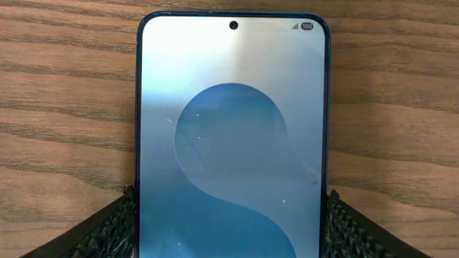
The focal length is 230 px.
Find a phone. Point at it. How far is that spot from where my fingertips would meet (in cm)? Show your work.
Where the fingertips would meet: at (228, 211), depth ~ 9.5 cm
Phone: at (233, 96), depth ~ 8.9 cm
Ahead = object depth - fingertip depth = 8.9 - 9.5 = -0.6 cm
Right of the fingertips ~ 0.2 cm
Down from the fingertips ~ -4.6 cm
Total distance = sqrt(ahead**2 + right**2 + down**2) = sqrt((-0.6)**2 + 0.2**2 + (-4.6)**2) = 4.6 cm
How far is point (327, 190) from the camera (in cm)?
10.3
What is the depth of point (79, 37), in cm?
9.4
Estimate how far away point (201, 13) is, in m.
0.090
